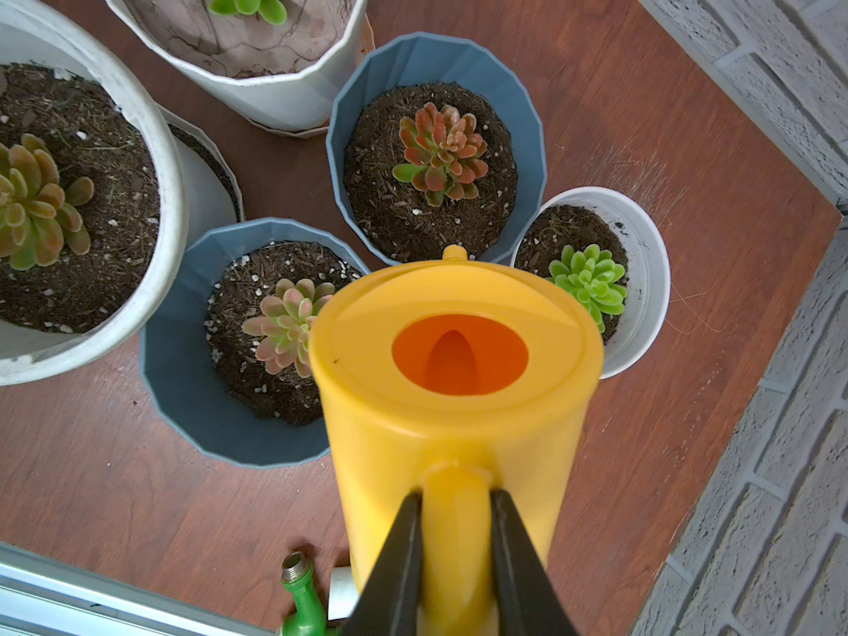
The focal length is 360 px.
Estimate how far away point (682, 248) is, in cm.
42.0
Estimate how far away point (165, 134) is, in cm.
17.1
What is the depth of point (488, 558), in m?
0.07
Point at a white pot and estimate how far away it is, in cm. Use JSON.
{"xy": [618, 210], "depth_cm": 27.3}
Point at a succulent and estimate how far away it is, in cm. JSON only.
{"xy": [445, 147], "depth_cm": 22.6}
